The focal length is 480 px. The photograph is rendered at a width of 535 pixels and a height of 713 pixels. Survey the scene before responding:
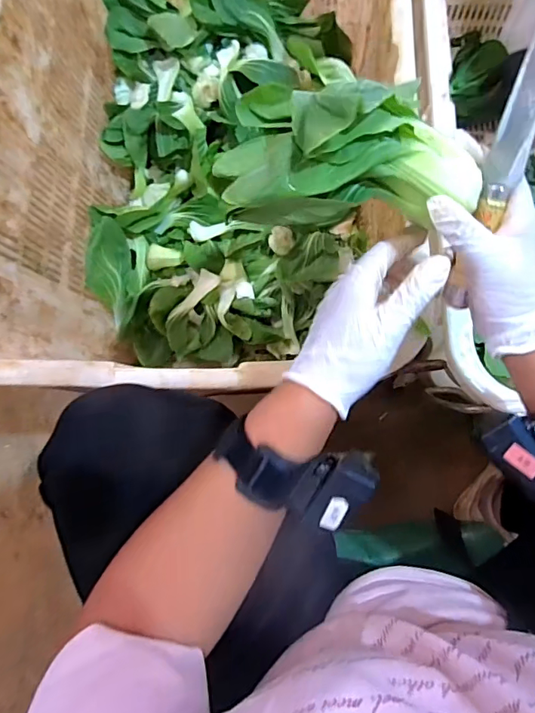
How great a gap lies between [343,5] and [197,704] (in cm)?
88.8

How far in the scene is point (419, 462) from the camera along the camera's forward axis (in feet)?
2.540

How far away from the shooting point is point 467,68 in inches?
28.37

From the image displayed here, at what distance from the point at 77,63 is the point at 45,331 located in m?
0.380

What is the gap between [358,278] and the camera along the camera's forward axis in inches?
12.38

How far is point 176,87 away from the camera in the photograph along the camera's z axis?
2.433 ft

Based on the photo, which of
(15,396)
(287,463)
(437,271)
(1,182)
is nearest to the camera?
(437,271)

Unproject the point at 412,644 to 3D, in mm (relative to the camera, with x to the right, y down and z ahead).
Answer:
(89, 167, 297)

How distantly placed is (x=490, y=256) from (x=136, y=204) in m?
0.652

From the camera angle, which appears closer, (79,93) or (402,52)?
(402,52)

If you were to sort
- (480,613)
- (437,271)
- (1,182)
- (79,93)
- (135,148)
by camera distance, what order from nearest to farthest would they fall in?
(437,271) < (480,613) < (1,182) < (79,93) < (135,148)

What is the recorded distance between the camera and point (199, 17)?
0.678 meters

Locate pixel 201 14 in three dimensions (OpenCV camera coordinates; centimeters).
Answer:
(-9.4, -50.8, 67.4)

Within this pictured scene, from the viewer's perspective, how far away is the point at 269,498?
32.0cm

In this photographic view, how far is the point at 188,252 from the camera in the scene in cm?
74.8

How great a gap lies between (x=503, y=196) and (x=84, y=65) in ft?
2.148

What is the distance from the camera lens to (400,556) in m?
0.548

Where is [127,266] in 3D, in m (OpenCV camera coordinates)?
(-0.207, -0.146, 0.764)

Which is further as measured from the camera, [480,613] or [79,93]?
[79,93]

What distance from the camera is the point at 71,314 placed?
679 millimetres

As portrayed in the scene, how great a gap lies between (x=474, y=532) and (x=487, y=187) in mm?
414

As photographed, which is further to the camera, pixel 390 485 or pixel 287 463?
pixel 390 485

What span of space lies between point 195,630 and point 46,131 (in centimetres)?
57.7
